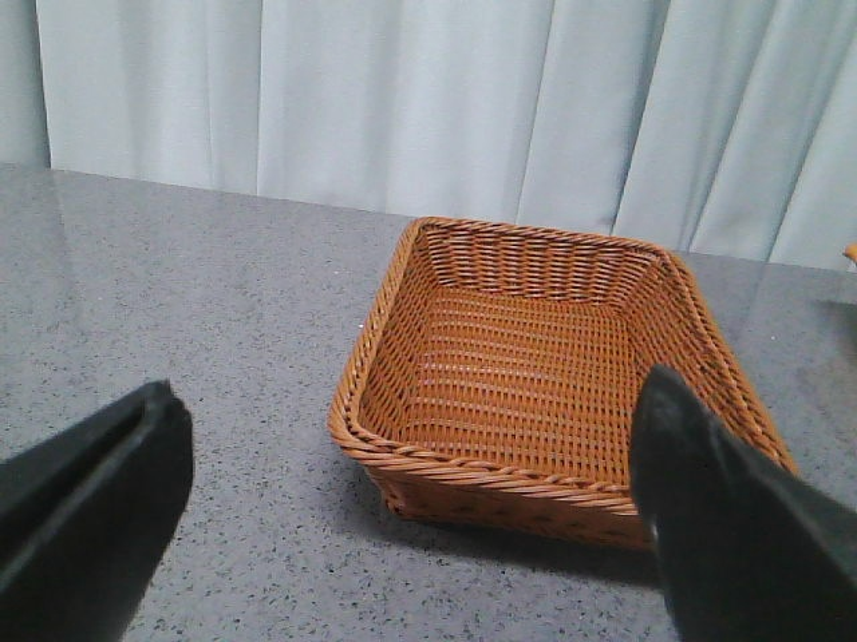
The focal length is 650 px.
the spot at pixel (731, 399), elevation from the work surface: 6 cm
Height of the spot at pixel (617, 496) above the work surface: 6 cm
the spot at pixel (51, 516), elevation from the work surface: 22 cm
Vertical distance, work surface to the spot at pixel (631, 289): 3 cm
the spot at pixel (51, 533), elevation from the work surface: 22 cm
